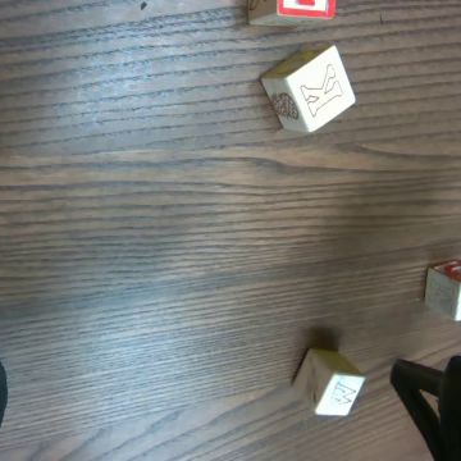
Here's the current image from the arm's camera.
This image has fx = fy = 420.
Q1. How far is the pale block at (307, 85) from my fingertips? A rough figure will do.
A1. 15 centimeters

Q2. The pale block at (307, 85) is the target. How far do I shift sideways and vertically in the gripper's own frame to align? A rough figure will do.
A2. right by 4 centimeters and up by 5 centimeters

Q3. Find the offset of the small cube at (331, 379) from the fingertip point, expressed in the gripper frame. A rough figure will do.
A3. right by 7 centimeters, down by 13 centimeters and forward by 12 centimeters

